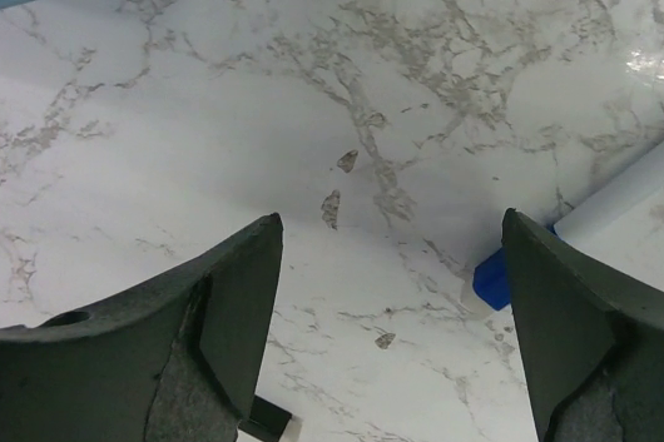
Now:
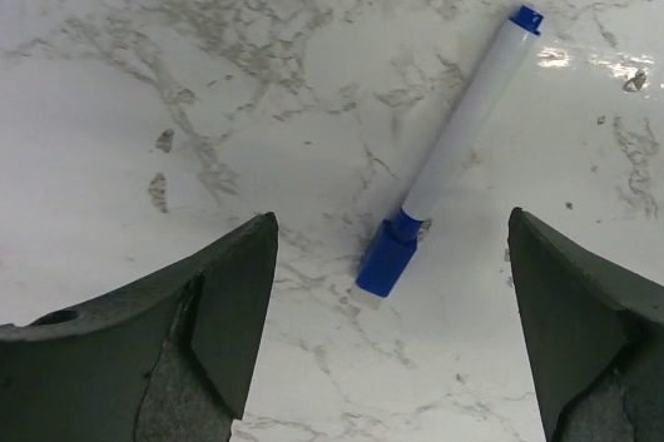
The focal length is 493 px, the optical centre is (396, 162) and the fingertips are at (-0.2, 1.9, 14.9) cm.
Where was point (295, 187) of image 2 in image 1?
[471, 220]
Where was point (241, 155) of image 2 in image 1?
[421, 183]
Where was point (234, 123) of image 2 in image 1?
[422, 151]
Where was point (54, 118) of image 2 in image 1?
[245, 129]
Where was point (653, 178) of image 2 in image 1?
out of view
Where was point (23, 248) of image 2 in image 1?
[194, 244]
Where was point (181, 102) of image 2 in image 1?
[371, 125]
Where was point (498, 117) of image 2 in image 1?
out of view
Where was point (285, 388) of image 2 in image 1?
[418, 411]
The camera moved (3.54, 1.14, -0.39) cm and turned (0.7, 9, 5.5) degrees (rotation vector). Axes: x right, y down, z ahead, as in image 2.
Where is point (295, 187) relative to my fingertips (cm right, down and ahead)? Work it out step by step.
Same point in image 1: (471, 220)
Lens distortion: small
With the camera's turn undone = (471, 220) rotated by (-0.7, -9, -5.5) degrees = (399, 222)
Shift in x = 399 - 295 = 104 px
Pixels from centre = 399 - 396 = 3 px
Depth = (focal length * move right - pixels from centre * move ahead) / shift = (493 * 3.54 - 3 * (-0.39)) / 104 = (1745.22 - (-1.17)) / 104 = 1746.39 / 104 = 16.8 cm
Right of the camera = (x - centre x) * depth / focal length = (295 - 396) * 16.8 / 493 = -3.4 cm
Down from the camera = (y - centre y) * depth / focal length = (187 - 162) * 16.8 / 493 = 0.9 cm
Offset = (right, down, depth) - fingertips = (-3.4, 0.9, 16.8) - (-0.2, 1.9, 14.9) = (-3.2, -1.0, 1.9) cm
Between the fingers? no
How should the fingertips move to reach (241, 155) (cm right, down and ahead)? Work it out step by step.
Same point in image 1: (421, 183)
Lens distortion: small
With the camera's turn undone = (421, 183) rotated by (-0.7, -9, -5.5) degrees = (346, 190)
Shift in x = 346 - 241 = 105 px
Pixels from centre = 346 - 396 = -50 px
Depth = (focal length * move right - pixels from centre * move ahead) / shift = (493 * 3.54 - (-50) * (-0.39)) / 105 = (1745.22 - 19.5) / 105 = 1725.72 / 105 = 16.4 cm
Right of the camera = (x - centre x) * depth / focal length = (241 - 396) * 16.4 / 493 = -5.2 cm
Down from the camera = (y - centre y) * depth / focal length = (155 - 162) * 16.4 / 493 = -0.2 cm
Offset = (right, down, depth) - fingertips = (-5.2, -0.2, 16.4) - (-0.2, 1.9, 14.9) = (-5.0, -2.1, 1.5) cm
Between the fingers? no
